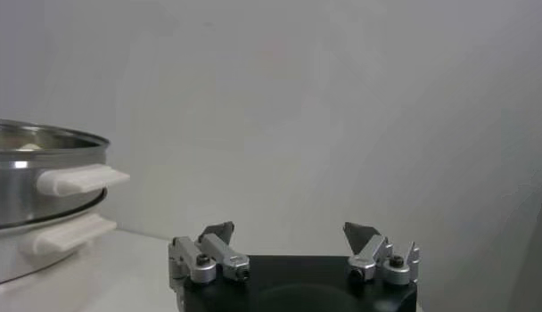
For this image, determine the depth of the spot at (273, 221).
60.5 cm
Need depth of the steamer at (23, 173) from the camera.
26.8 cm
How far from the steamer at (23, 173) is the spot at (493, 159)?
69.6 cm
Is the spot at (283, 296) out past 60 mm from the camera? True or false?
True
